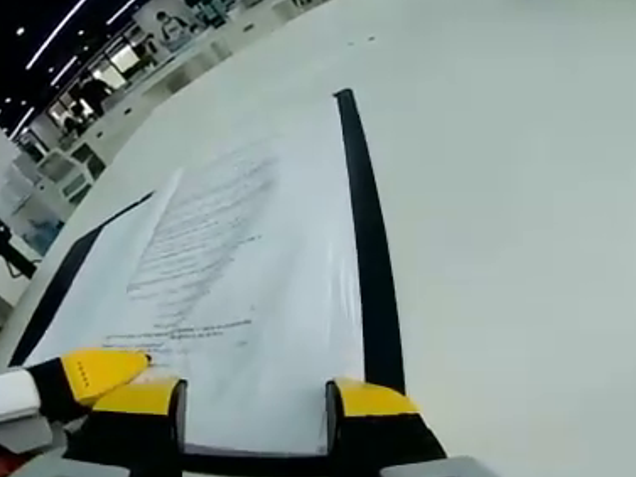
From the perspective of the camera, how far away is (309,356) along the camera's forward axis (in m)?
0.14

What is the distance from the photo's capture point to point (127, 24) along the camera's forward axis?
4523 mm

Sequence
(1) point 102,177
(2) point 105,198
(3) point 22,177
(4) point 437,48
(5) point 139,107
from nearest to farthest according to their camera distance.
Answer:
(4) point 437,48
(2) point 105,198
(1) point 102,177
(5) point 139,107
(3) point 22,177

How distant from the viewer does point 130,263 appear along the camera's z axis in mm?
297

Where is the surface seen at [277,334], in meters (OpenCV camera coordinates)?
(-0.017, 0.044, 0.157)

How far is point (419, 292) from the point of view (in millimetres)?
152

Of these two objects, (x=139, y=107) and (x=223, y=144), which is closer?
(x=223, y=144)

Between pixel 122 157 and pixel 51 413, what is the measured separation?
0.77 m

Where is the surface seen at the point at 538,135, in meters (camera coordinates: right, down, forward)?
(0.131, -0.057, 0.172)

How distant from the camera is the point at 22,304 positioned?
45.7 cm

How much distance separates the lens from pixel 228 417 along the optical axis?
0.14 metres

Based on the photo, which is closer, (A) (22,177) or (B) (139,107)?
(B) (139,107)

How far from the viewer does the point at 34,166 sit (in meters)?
2.70

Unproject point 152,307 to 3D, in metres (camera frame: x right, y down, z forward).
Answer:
(-0.113, 0.049, 0.225)

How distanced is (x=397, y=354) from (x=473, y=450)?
5.1 cm

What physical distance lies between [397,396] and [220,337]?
4.16 inches

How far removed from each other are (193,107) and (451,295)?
691 mm

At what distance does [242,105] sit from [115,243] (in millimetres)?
266

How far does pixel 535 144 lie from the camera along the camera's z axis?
170mm

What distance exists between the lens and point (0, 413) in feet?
0.32

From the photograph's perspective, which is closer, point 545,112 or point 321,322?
point 321,322

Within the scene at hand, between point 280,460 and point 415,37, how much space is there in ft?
1.34

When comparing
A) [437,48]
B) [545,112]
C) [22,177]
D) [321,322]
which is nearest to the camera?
[321,322]
